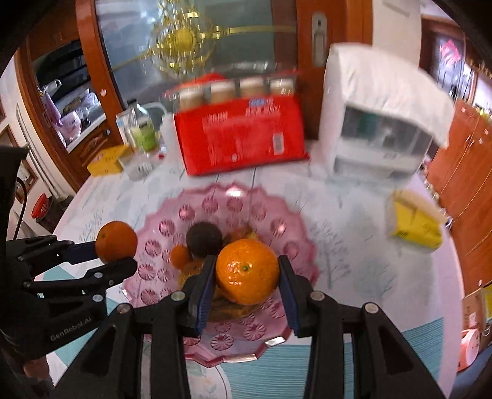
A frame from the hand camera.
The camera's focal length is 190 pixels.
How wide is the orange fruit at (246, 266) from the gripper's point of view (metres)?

0.037 metres, roughly.

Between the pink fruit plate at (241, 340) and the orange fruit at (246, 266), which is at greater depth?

The pink fruit plate is further.

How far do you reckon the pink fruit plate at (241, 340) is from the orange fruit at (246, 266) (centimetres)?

Close to 14.8 centimetres.

